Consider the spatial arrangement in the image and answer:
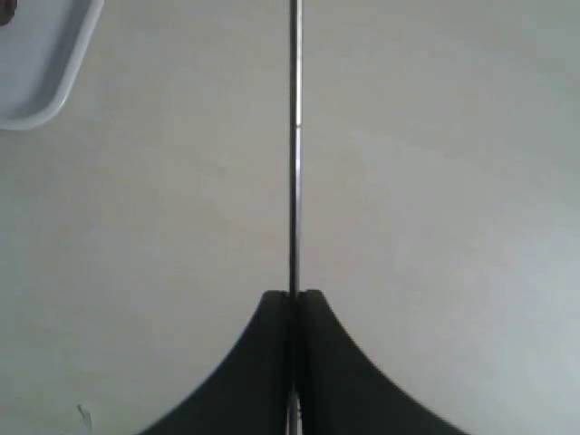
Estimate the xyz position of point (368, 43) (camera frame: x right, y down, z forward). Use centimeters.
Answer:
(5.6, -11.0, 31.6)

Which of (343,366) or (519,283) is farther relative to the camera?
(519,283)

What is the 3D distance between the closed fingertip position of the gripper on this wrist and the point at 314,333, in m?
0.03

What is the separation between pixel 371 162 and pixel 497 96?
112 millimetres

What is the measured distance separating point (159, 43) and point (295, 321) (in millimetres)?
240

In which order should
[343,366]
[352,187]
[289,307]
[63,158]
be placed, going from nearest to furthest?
[343,366]
[289,307]
[63,158]
[352,187]

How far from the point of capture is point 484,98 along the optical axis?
1.088 ft

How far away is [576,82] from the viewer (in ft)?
1.14

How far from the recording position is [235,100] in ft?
0.97

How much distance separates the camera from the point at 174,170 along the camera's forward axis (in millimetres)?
284

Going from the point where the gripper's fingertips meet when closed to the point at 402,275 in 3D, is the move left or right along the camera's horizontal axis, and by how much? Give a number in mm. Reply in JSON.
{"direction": "right", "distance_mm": 77}

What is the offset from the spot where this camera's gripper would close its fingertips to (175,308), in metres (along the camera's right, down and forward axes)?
(-0.072, 0.034, 0.158)

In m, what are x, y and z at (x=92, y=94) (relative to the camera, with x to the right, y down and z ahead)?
(-0.121, -0.065, 0.277)

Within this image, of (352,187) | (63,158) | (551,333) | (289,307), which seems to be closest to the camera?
(289,307)

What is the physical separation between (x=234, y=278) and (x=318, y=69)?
0.500ft

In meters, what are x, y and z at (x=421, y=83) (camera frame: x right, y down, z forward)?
(0.096, -0.083, 0.322)

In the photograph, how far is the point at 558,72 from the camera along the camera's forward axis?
0.35m

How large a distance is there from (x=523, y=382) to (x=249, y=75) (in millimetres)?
289

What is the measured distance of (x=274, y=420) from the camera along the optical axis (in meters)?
0.06

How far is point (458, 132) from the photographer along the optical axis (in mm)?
325

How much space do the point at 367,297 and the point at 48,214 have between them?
0.21 meters

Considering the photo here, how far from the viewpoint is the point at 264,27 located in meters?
0.30

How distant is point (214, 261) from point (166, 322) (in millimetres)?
46

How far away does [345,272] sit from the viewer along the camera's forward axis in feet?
0.99

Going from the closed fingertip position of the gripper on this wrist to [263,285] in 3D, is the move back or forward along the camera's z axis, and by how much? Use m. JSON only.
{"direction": "forward", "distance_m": 0.170}

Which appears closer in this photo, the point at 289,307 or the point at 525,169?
the point at 289,307

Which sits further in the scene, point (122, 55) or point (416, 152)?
point (416, 152)
